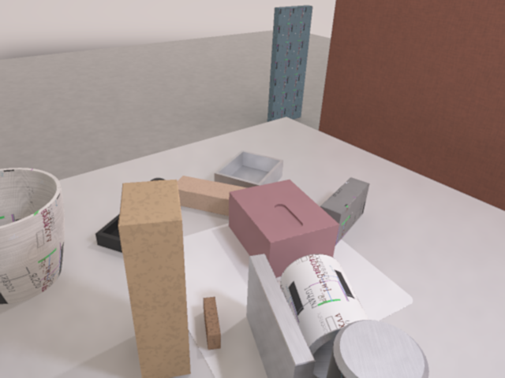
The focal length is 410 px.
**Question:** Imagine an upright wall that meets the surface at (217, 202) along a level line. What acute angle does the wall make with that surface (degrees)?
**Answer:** Approx. 0°

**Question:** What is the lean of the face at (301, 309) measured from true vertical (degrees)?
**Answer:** Approx. 32°

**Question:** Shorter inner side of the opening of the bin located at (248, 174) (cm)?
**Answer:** Approx. 7.5 cm

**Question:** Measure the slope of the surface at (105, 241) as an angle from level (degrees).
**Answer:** Approx. 89°

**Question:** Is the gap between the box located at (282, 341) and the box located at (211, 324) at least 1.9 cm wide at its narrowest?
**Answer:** Yes

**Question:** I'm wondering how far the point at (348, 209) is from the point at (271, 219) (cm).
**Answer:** Approx. 12.2 cm

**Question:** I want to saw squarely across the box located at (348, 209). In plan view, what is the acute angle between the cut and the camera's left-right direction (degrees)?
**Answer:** Approx. 33°

